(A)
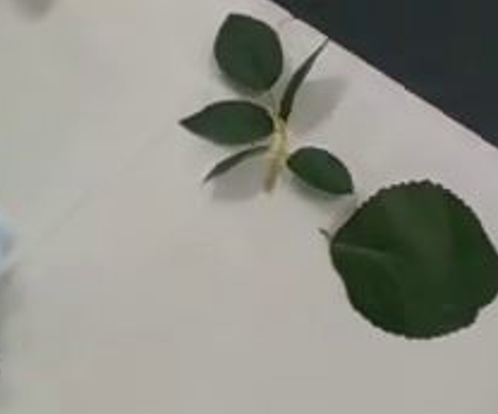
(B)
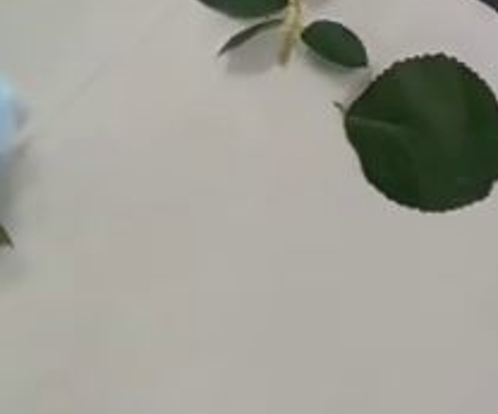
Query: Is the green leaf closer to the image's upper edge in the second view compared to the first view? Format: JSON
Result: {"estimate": "yes"}
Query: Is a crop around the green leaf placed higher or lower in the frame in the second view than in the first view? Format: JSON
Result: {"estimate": "higher"}
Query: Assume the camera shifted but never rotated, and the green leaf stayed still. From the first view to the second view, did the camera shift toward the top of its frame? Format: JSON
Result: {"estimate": "no"}
